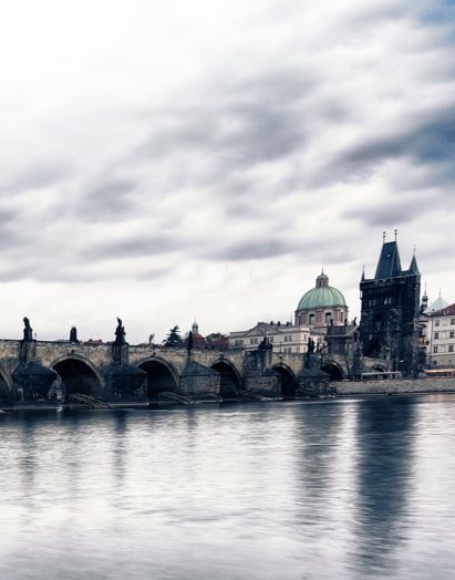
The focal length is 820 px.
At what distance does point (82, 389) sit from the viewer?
69588mm

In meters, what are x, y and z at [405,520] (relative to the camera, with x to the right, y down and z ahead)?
(3.18, 4.13, 14.68)

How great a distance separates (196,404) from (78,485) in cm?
5614

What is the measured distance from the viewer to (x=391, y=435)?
111 feet

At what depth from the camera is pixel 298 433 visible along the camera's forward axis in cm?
3588

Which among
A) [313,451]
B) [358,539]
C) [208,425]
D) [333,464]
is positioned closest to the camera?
[358,539]

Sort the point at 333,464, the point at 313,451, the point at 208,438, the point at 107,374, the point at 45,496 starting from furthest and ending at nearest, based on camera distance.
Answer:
the point at 107,374, the point at 208,438, the point at 313,451, the point at 333,464, the point at 45,496

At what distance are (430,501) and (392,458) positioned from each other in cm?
825

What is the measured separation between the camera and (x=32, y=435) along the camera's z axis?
1400 inches

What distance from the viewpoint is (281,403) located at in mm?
78103

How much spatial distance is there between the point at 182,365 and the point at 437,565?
67908mm

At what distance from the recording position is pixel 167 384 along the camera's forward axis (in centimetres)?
7902

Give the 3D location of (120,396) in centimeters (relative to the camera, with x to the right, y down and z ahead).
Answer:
(-895, 890, 6790)

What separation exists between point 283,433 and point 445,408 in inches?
989

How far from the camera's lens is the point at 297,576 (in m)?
10.9

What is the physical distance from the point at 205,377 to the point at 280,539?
6625 centimetres

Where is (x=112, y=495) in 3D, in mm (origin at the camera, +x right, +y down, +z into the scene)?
(-2519, 4494, 17856)

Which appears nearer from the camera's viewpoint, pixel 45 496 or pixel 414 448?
pixel 45 496

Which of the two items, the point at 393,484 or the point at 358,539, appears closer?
the point at 358,539

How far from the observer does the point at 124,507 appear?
53.4ft

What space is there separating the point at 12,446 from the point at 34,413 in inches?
1037

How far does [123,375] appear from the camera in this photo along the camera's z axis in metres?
68.4

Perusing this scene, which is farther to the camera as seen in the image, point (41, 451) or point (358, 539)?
point (41, 451)
